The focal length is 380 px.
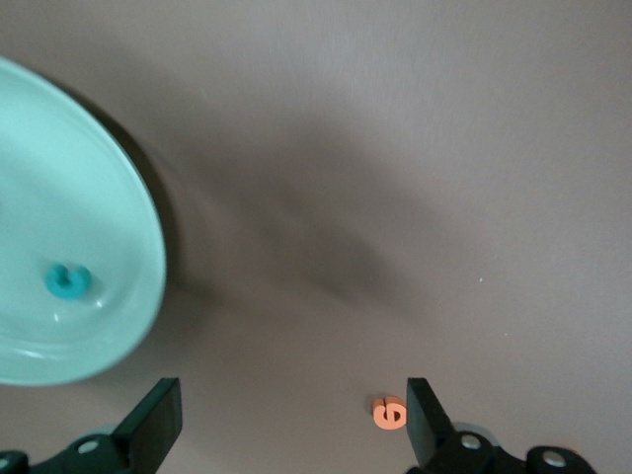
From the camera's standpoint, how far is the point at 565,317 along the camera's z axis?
0.260 meters

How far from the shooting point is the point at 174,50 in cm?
20.4

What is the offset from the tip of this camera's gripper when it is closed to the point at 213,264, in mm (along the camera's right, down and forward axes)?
(-58, -47, 83)

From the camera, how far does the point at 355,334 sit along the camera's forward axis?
10.47 inches

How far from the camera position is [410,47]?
20.2 cm

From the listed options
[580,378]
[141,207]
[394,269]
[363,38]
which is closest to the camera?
[363,38]

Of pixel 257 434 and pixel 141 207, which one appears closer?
pixel 141 207

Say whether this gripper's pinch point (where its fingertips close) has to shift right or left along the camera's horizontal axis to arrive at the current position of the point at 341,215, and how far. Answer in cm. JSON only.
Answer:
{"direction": "right", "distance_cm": 2.4}

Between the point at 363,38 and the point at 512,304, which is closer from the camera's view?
the point at 363,38

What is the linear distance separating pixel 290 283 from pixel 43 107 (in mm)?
172

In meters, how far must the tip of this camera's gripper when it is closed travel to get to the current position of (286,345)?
0.106

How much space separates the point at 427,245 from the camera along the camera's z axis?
242mm

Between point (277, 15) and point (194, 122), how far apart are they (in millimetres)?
73

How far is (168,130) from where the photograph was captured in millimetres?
219

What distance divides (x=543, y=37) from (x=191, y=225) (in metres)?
0.225

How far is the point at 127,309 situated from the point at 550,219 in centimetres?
27.4

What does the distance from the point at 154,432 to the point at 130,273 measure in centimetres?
14.1

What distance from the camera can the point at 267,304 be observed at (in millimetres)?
258

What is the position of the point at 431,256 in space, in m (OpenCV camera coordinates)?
(0.072, 0.010, 0.245)

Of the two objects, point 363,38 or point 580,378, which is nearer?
point 363,38

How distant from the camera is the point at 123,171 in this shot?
218 mm

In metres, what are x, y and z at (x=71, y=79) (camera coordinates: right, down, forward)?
(-0.137, -0.089, 0.209)

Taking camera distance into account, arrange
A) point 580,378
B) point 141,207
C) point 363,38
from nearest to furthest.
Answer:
point 363,38 < point 141,207 < point 580,378

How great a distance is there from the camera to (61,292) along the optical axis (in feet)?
0.799

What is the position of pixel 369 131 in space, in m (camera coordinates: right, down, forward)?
(0.029, -0.062, 0.218)

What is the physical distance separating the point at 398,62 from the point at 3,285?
284mm

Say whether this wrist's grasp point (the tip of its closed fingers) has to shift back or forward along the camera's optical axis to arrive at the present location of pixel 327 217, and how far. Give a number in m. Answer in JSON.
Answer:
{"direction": "forward", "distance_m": 0.072}
